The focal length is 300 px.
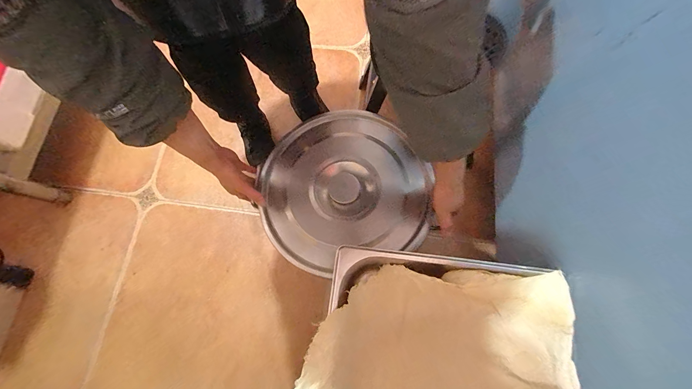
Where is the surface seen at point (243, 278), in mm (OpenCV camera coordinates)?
(-291, 239, 853)

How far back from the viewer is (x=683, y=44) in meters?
0.387

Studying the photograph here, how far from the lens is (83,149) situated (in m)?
0.921

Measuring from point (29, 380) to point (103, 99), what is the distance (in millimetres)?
935

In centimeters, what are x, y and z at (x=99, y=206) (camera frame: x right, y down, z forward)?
(-77.0, 3.7, 93.9)

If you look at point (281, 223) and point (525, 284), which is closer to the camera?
point (525, 284)

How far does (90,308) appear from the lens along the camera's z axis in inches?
33.77

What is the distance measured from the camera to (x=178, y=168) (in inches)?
36.77

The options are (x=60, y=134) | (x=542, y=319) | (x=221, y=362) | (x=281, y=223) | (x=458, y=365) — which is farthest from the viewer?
(x=60, y=134)

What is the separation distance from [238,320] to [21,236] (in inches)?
28.33

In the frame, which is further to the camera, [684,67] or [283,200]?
[283,200]

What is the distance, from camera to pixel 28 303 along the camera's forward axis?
861 mm

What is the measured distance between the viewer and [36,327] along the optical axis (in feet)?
2.774

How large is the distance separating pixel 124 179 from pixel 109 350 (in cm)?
49.2

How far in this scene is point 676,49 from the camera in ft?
1.301

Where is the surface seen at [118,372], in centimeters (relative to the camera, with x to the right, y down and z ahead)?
(-60.7, 47.5, 80.2)

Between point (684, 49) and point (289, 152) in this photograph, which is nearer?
point (684, 49)

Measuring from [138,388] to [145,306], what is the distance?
20.4 centimetres

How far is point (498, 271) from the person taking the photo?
415mm

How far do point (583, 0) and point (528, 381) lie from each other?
2.029 feet

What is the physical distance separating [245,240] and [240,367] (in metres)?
0.330

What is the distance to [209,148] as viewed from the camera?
50.1 cm

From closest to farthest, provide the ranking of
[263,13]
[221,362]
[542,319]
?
[542,319], [263,13], [221,362]
